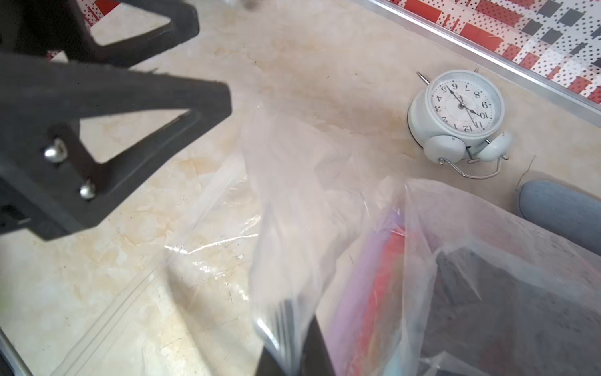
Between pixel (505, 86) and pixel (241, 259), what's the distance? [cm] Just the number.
50.4
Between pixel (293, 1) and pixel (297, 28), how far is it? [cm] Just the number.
7.2
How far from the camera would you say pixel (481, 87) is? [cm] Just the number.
38.8
